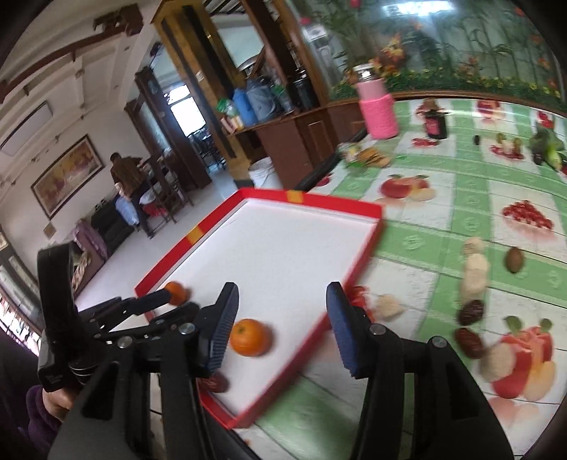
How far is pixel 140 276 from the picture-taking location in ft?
6.737

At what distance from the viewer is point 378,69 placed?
90.9 cm

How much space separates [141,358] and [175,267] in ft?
0.934

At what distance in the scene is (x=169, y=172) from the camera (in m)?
2.807

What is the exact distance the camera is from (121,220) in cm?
339.2

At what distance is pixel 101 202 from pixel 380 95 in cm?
507.2

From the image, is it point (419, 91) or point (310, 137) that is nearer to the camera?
point (419, 91)

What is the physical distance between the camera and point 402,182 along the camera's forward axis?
29.2 cm

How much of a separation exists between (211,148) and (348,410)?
4401 mm

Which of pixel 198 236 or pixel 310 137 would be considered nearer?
pixel 198 236

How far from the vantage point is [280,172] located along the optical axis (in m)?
1.815

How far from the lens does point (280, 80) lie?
1.295m

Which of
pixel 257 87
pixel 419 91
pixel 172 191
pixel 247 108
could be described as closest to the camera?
pixel 419 91

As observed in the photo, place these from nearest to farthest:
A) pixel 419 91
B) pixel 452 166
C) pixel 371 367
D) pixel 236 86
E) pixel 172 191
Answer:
pixel 371 367
pixel 452 166
pixel 419 91
pixel 236 86
pixel 172 191

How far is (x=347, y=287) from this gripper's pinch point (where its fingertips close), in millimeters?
77

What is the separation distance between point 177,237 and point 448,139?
8.623 feet

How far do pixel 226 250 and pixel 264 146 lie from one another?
61.73 inches

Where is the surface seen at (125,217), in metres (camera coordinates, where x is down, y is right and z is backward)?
(-0.268, -2.635, -3.020)

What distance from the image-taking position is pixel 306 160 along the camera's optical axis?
153.9 cm

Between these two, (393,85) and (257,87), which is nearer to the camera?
(393,85)

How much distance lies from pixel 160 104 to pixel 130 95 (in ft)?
4.129

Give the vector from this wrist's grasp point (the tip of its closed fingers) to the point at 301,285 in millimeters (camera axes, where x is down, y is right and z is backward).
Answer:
(16, 19, -89)

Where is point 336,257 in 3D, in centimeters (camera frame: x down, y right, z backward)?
(2.5, 5.9, -23.0)

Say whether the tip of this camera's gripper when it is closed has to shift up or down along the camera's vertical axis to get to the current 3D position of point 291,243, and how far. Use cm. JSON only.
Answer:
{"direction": "up", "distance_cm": 2.4}

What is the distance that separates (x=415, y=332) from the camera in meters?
0.137

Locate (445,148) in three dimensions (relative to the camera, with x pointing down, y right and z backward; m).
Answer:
(-0.169, 0.325, -0.314)

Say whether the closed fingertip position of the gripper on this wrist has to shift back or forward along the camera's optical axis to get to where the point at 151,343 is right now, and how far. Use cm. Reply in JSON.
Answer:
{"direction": "back", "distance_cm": 6.1}
